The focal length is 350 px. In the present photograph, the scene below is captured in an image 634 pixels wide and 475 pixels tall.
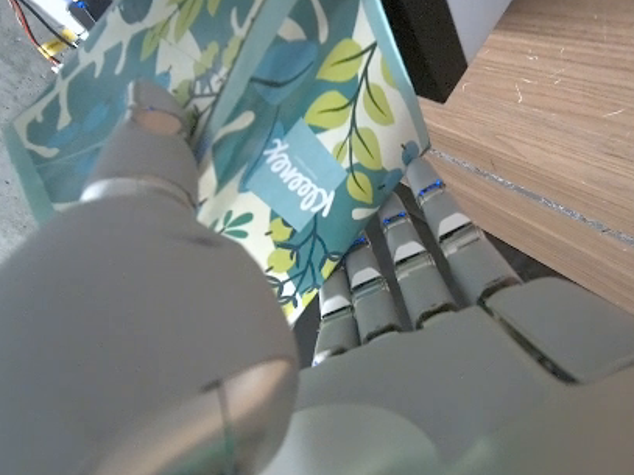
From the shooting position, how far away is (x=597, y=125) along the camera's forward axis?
0.22 m

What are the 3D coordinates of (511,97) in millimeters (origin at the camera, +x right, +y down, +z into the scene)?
(163, -108, 271)

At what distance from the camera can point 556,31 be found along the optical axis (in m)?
0.19

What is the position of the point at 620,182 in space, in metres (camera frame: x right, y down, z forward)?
(0.253, -0.042, 0.253)

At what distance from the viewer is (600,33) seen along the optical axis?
17.2cm

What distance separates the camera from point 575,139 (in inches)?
9.97

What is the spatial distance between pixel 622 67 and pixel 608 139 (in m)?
0.07

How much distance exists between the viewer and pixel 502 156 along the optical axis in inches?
14.32

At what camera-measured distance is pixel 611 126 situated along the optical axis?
0.22 meters

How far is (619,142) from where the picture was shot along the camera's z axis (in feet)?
0.73

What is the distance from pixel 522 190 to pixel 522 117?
14.4cm

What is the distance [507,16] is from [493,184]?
0.27 meters

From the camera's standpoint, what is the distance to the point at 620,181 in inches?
9.92

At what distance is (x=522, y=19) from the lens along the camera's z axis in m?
0.20

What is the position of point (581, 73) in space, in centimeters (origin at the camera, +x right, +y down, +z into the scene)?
(17.0, -9.7, 20.2)
